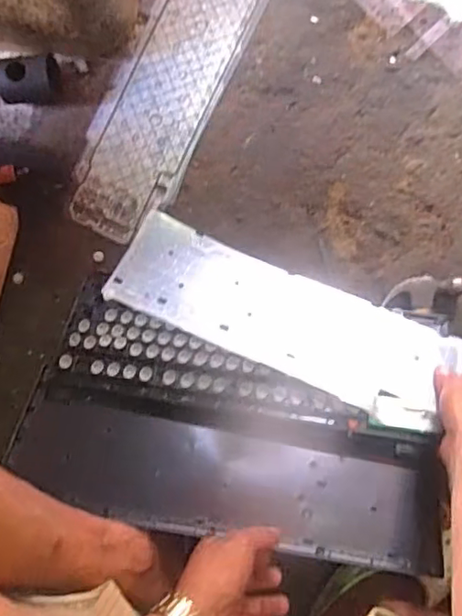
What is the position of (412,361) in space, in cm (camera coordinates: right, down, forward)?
(20.4, 5.8, 64.5)

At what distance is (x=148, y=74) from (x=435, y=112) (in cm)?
38.2

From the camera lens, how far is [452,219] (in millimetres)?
714

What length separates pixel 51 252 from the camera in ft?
2.452

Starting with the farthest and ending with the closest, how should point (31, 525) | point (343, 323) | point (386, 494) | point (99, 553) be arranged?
1. point (343, 323)
2. point (386, 494)
3. point (99, 553)
4. point (31, 525)

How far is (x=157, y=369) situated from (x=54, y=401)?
11.7cm

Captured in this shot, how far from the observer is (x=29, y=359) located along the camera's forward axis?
742mm

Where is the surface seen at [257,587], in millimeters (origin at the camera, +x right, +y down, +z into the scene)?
(25, 256, 562)

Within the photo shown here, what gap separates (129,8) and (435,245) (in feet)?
1.601

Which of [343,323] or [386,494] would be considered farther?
[343,323]

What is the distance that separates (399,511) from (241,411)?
189mm

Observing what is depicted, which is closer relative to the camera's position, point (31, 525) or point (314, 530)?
point (31, 525)

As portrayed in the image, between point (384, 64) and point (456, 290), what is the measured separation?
0.311 metres

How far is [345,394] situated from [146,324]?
0.805ft

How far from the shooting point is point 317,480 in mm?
615

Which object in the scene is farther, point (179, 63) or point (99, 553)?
point (179, 63)

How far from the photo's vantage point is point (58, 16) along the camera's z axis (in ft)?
1.989

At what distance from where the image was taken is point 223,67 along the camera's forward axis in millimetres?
726

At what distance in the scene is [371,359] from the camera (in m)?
0.650

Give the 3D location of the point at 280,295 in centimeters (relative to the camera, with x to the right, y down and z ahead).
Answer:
(6.1, -1.7, 69.3)

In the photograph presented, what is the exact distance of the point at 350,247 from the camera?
726 millimetres

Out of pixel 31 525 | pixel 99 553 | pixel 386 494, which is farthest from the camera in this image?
pixel 386 494

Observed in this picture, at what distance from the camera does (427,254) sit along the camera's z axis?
28.19 inches
